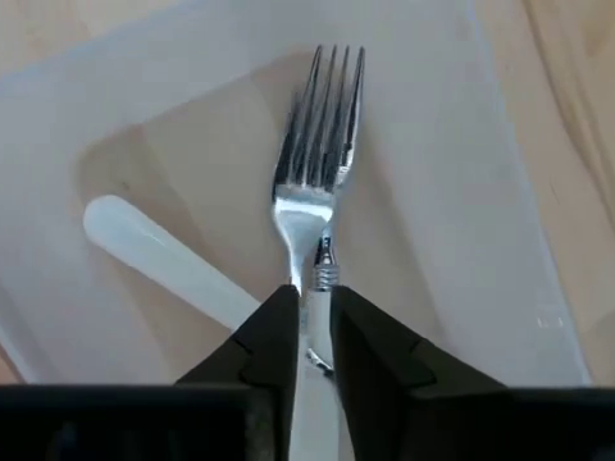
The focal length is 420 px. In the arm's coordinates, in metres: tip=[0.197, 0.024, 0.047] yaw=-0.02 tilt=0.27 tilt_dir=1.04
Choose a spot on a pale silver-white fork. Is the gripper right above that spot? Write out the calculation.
Pale silver-white fork: pixel (318, 95)
Spot straight below the gripper: (286, 266)
Gap right in the picture ≈ 0.011 m
Gap up in the picture ≈ 0.063 m
Picture right, in the arm's axes = (cos(yaw), sin(yaw)) = (cos(-0.02), sin(-0.02)) = (1.000, -0.020)
Picture up, in the arm's axes = (-sin(yaw), cos(yaw)) = (0.020, 1.000)
Move = gap right · picture right + gap up · picture up = 0.011 · (1.000, -0.020) + 0.063 · (0.020, 1.000) = (0.012, 0.063) m
New position = tip + move = (0.197, 0.024) + (0.012, 0.063) = (0.209, 0.087) m
Length of the move = √(0.012² + 0.063²) = 0.064 m
Lined up (within 0.02 m)? 0.064 ≥ 0.02, so no
